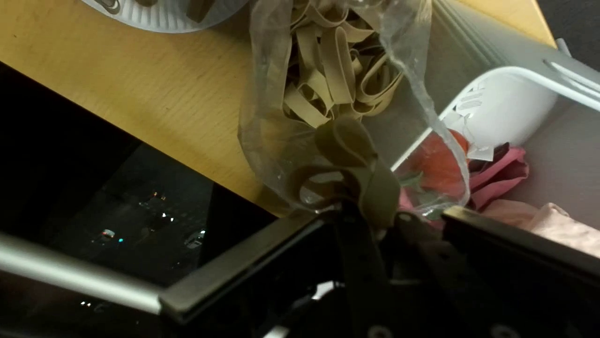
The 3D distance between the point at column 488, row 27 and the point at column 519, row 131 comes to 23.6 cm.
The point at column 519, row 131 is at a depth of 48.7 cm.
Of the two, the point at column 424, row 191 and the point at column 165, row 188, the one nearest the camera is the point at column 424, row 191.
Between the point at column 488, row 27 and the point at column 559, row 225, the one more in the foreground is the point at column 488, row 27.
The point at column 513, row 212 has a depth from the camera of 45.2 cm.
The point at column 578, row 40 appears at a camera distance of 129.4 cm.
